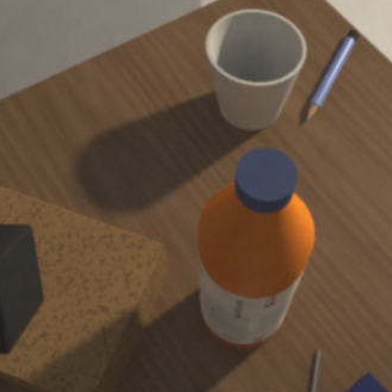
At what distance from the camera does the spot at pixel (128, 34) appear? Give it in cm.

89 centimeters.

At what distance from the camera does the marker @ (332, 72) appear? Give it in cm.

56 centimeters.

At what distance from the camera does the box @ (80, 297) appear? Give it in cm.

40 centimeters.

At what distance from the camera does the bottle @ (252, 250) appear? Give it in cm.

29 centimeters.

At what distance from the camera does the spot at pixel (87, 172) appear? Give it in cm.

52 centimeters.

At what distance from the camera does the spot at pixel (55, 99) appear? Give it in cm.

56 centimeters.

